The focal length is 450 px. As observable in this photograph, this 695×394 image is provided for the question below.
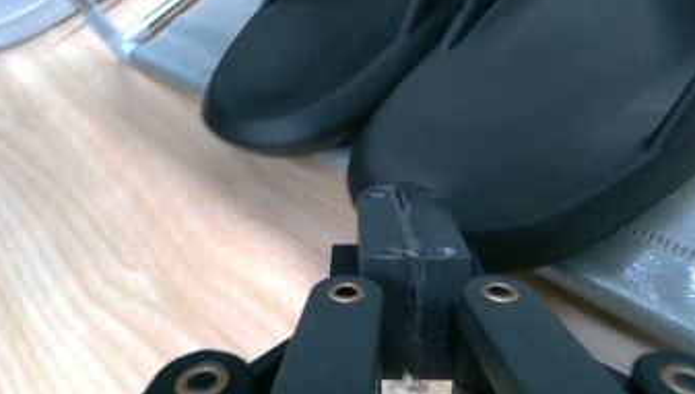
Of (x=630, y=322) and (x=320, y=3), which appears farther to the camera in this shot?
(x=320, y=3)

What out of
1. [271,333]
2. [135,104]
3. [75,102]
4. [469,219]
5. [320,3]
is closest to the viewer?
[469,219]

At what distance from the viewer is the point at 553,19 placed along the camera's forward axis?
0.156 meters

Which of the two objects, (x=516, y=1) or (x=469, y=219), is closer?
(x=469, y=219)

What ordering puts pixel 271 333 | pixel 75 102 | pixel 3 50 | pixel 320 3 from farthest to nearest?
pixel 3 50 > pixel 75 102 > pixel 320 3 > pixel 271 333

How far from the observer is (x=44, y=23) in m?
0.355

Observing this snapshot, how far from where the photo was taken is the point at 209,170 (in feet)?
0.706

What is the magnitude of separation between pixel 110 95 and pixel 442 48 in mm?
214

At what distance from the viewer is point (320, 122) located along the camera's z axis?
164mm

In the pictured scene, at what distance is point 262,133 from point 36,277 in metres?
0.131

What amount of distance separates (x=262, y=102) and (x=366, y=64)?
4.2 centimetres

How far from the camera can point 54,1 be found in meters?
0.348

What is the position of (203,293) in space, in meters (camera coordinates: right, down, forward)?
(-0.056, 0.038, 0.176)

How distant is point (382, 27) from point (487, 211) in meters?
0.093

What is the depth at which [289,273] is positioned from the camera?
17.0 cm

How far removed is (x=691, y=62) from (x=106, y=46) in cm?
33.5

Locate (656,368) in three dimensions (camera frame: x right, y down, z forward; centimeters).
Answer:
(3.8, 2.1, 5.3)

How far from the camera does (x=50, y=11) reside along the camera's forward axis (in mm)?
352

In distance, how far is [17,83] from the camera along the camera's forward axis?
322 millimetres

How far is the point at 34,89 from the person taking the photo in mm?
310

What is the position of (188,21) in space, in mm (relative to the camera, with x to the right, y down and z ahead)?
(-102, -113, 291)

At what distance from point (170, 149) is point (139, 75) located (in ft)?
0.270

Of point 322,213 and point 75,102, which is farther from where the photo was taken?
point 75,102
